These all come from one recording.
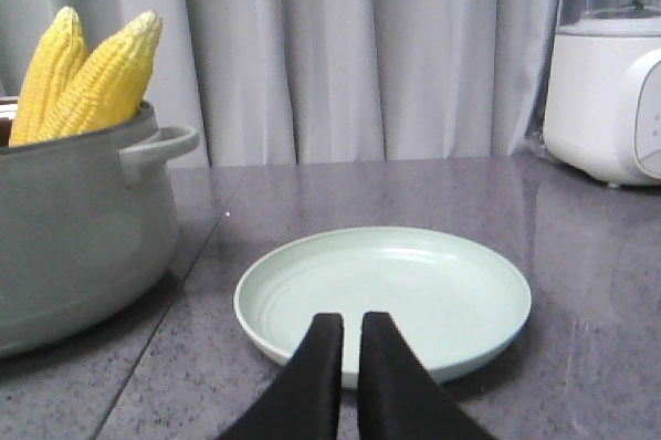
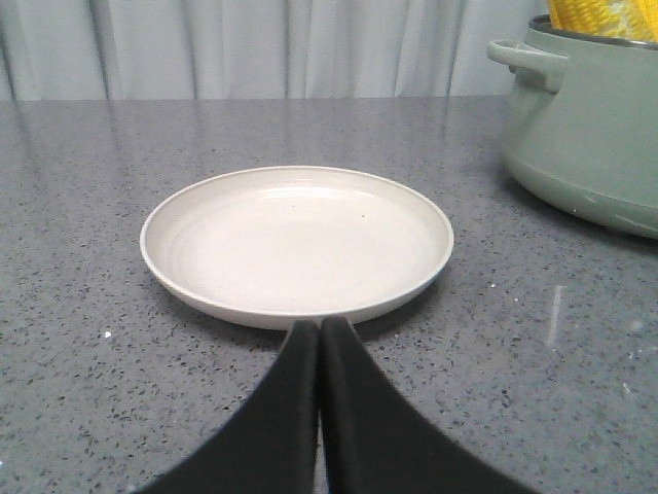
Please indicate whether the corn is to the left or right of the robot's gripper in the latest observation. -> Right
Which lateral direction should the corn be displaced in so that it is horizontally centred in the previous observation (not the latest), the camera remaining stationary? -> Right
